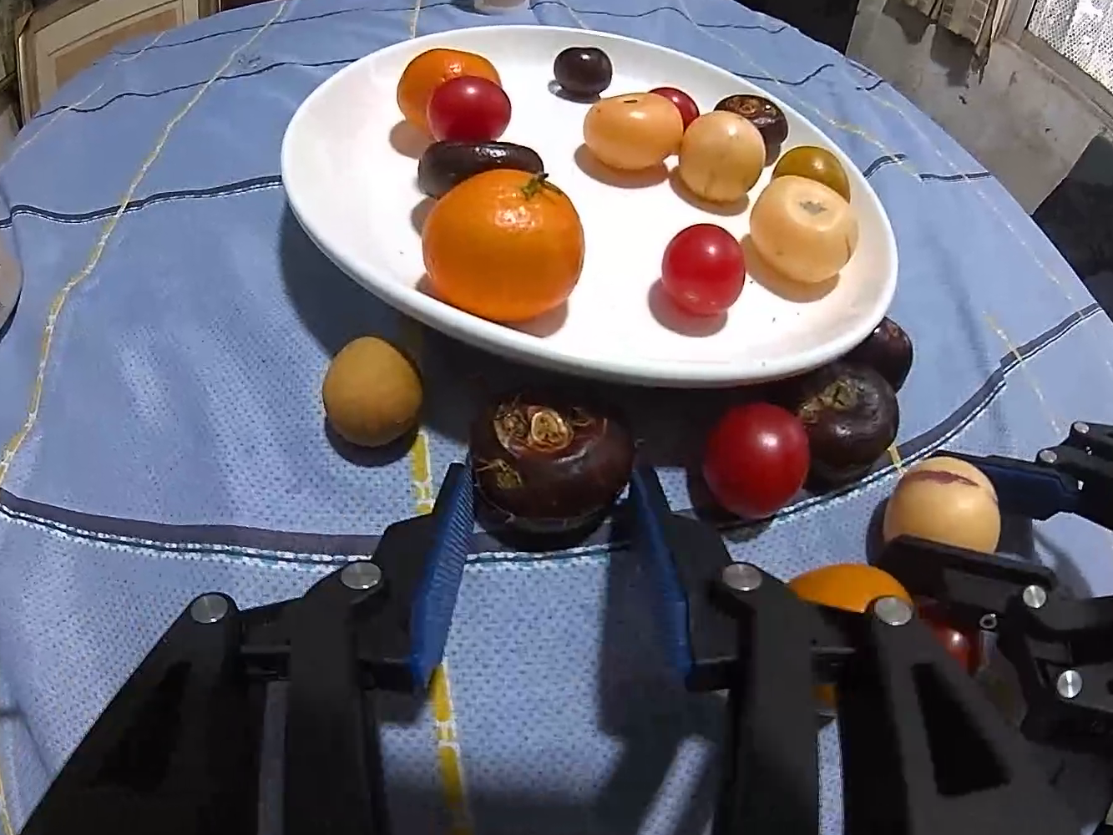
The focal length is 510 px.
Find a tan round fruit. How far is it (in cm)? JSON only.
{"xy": [371, 393], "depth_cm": 12.1}
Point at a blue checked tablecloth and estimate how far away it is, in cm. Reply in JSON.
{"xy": [140, 306], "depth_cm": 14.8}
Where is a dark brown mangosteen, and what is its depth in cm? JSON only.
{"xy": [553, 460], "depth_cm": 11.1}
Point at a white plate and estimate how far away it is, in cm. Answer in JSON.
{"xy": [357, 197], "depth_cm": 17.8}
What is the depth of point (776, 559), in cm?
12.4
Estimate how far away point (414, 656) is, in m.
0.065
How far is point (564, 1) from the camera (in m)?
0.456
